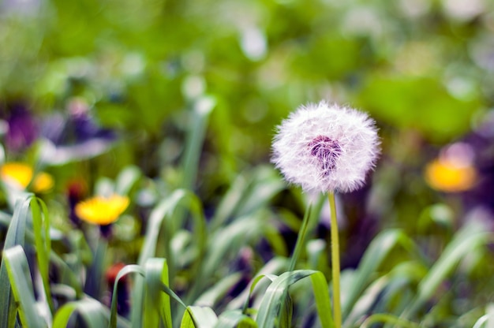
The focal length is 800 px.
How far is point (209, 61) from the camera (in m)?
0.617
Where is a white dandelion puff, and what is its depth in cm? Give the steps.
Location: (326, 147)
Endpoints: (272, 149), (379, 147)
Size in pixels = sqrt((379 - 272)^2 + (149 - 147)^2) = 107 px
True size ≈ 4.2 cm
Depth = focal length * true size / size in pixels = 800 * 4.2 / 107 = 31.4 cm
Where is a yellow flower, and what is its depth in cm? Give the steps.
Location: (450, 176)
Endpoints: (425, 173), (476, 178)
Size in pixels = sqrt((476 - 425)^2 + (178 - 173)^2) = 51 px
True size ≈ 3.5 cm
Depth = focal length * true size / size in pixels = 800 * 3.5 / 51 = 54.9 cm
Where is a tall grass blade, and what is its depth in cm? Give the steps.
Location: (43, 244)
Endpoints: (37, 198), (51, 312)
Size in pixels = sqrt((51 - 37)^2 + (312 - 198)^2) = 115 px
True size ≈ 5.0 cm
Depth = focal length * true size / size in pixels = 800 * 5.0 / 115 = 34.8 cm
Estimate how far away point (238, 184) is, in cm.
48.6
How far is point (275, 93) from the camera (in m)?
0.593
